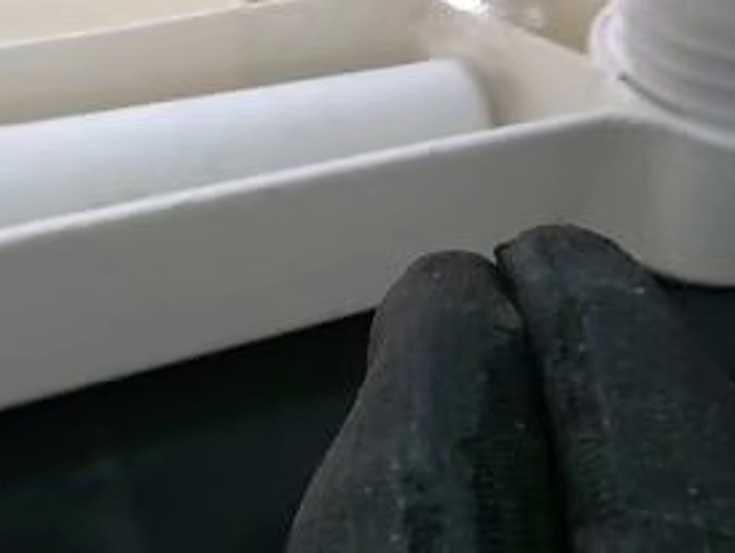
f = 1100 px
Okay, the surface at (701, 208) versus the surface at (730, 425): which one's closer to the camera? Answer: That's the surface at (730, 425).
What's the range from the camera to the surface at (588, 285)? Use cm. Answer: Looks like 8.1 centimetres.
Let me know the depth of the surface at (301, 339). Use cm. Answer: Looks like 20.3 centimetres.
